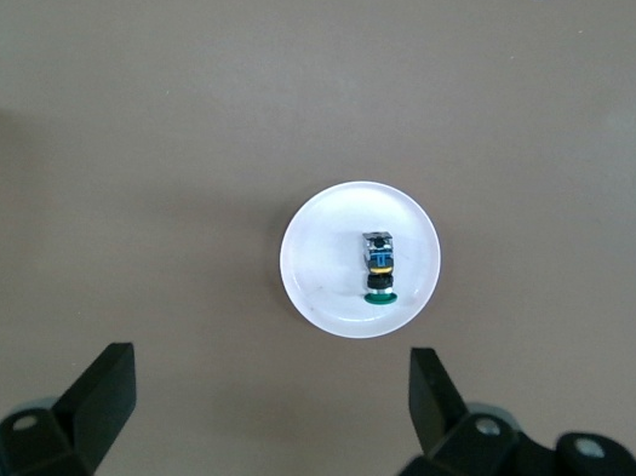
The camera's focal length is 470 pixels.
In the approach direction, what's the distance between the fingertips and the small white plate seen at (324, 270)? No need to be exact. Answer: around 0.39 meters
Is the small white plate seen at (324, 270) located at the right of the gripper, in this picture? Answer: yes
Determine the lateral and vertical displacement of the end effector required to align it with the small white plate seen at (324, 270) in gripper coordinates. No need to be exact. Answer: right by 0.03 meters; down by 0.08 meters
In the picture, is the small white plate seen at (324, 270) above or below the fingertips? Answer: above
